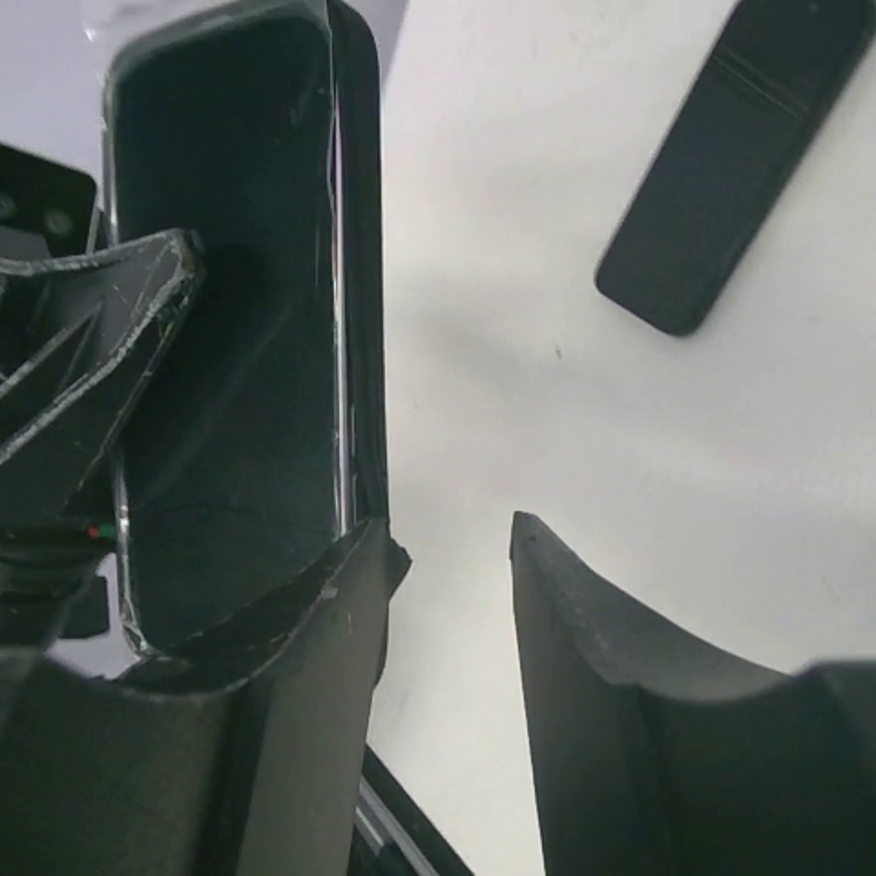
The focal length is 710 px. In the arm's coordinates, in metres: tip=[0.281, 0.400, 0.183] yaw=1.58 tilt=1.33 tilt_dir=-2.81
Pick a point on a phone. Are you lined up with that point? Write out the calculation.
Phone: at (782, 62)
Where the gripper would land if lowered straight down: (833, 580)
Error right in the image ≈ 0.016 m (as if seen from straight overhead; perspective puts the point's pixel left of the landing spot)
Error up in the image ≈ 0.211 m
Image right, in the arm's axes = (cos(yaw), sin(yaw)) = (cos(1.58), sin(1.58)) = (-0.009, 1.000)
Image up, in the arm's axes = (-sin(yaw), cos(yaw)) = (-1.000, -0.009)
Move = error right × image right + error up × image up = 0.016 × (-0.009, 1.000) + 0.211 × (-1.000, -0.009) = (-0.211, 0.014) m
Goal = tip + move = (0.281, 0.400) + (-0.211, 0.014) = (0.070, 0.414) m
Length of the move = √((-0.211)² + 0.014²) = 0.211 m
Lined up (within 0.02 m)? 0.211 ≥ 0.02, so no
